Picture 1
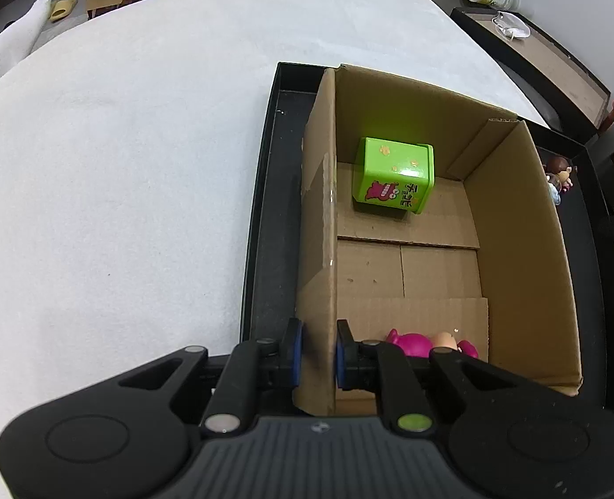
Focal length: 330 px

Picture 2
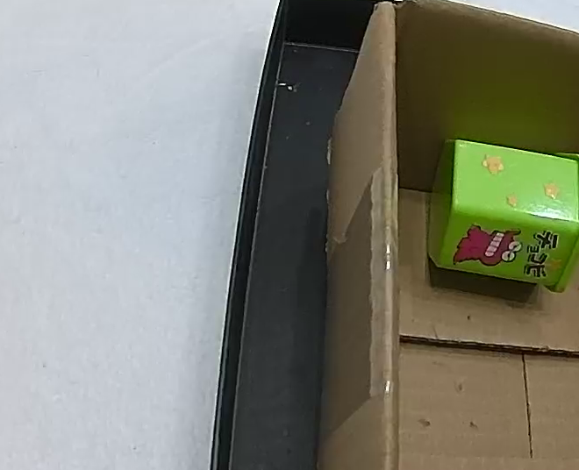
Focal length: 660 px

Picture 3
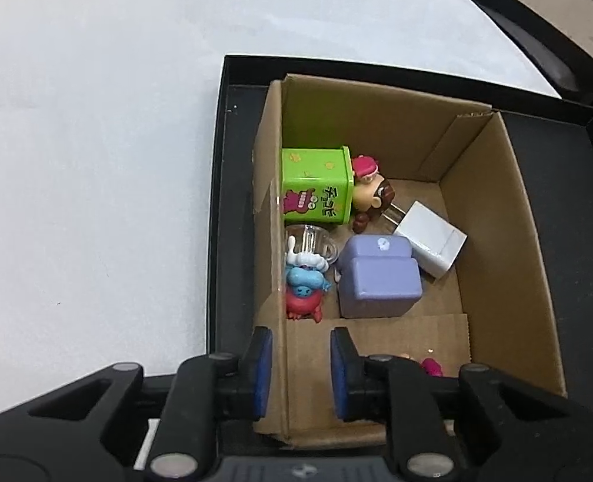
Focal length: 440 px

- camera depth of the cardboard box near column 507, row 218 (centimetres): 25.8
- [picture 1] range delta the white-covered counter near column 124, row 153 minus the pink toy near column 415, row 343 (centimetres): 7.7
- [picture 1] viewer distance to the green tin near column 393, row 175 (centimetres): 20.9
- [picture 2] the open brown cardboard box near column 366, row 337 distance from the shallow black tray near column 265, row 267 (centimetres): 10.9
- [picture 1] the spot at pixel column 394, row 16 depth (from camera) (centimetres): 40.1
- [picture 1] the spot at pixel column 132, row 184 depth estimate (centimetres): 24.6
